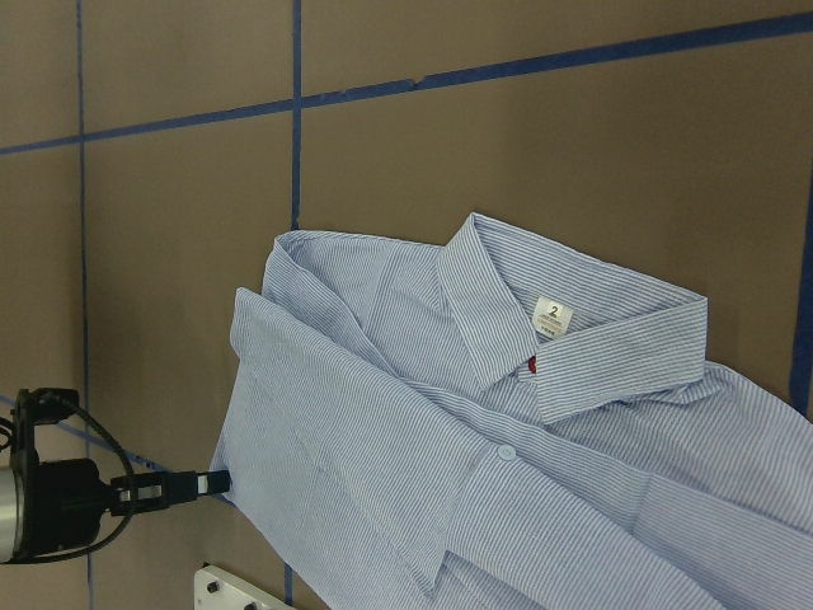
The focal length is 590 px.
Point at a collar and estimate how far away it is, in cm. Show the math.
Pixel: (637, 339)
Edges: (445, 293), (687, 383)
Size in pixels = sqrt((687 - 445)^2 + (383 - 293)^2) = 258 px
Physical size ≈ 16.9 cm
Distance = focal length * physical size / size in pixels = 590 * 16.9 / 258 = 38.6 cm
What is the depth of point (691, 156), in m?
0.340
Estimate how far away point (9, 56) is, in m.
0.849
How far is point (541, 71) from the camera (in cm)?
38.7
